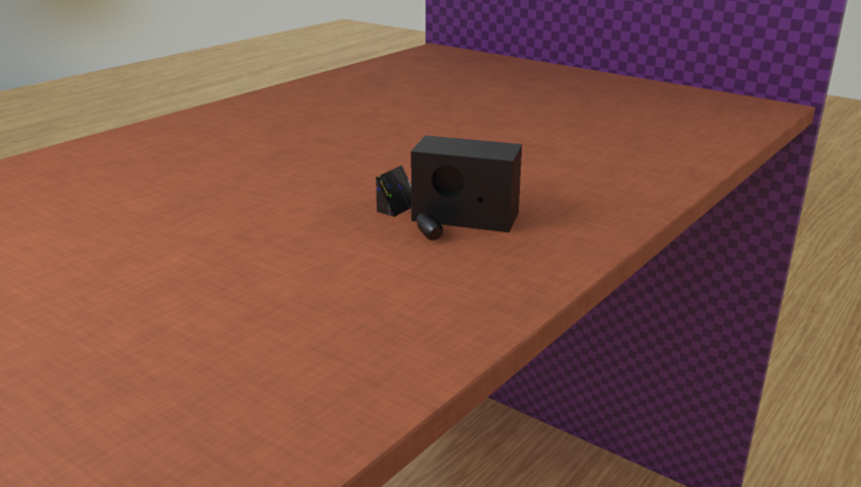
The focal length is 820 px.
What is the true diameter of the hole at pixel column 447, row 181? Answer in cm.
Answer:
~3.9 cm
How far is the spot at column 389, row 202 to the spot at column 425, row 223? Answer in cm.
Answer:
~8.4 cm
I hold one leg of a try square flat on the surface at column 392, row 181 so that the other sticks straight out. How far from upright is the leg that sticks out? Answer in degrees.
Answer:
~59 degrees
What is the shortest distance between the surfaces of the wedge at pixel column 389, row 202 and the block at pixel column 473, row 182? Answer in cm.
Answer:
~0.6 cm
